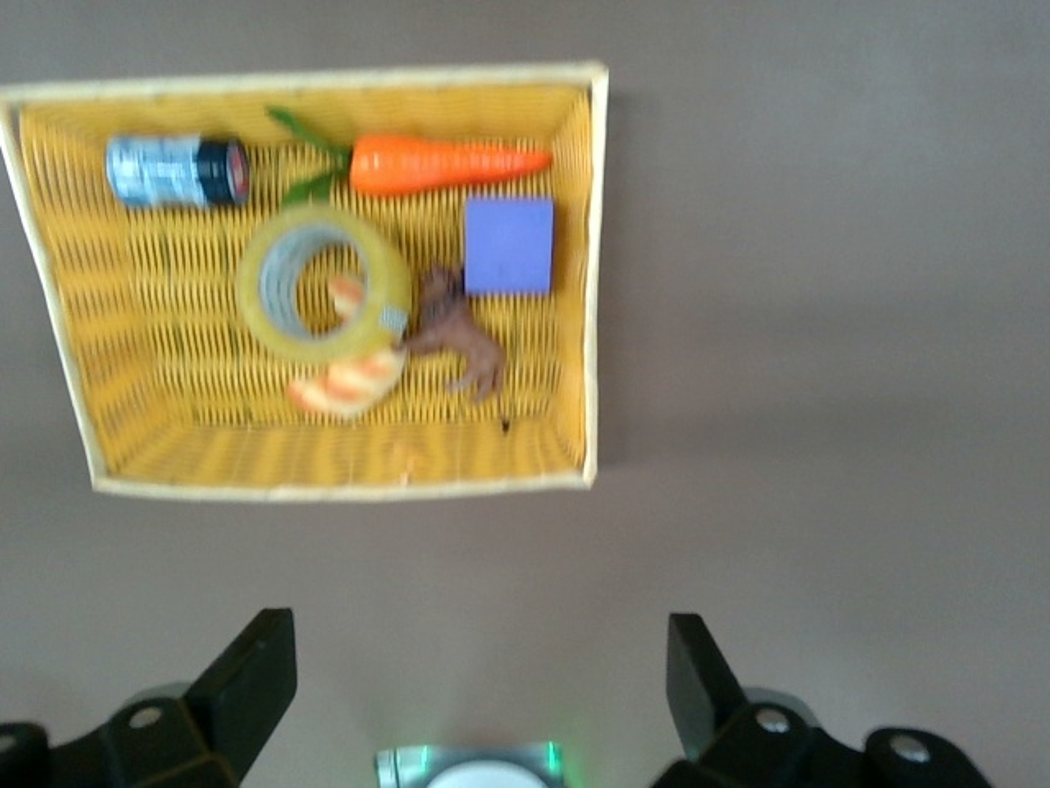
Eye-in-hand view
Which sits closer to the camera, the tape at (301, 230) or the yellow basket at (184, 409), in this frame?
The tape.
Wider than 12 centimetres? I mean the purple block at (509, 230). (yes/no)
No.
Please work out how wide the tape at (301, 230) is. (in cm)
About 12.0 centimetres.
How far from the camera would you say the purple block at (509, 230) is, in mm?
About 432 millimetres.
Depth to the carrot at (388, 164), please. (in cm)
About 44.1 centimetres.
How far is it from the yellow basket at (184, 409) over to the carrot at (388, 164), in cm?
About 27.2 centimetres.
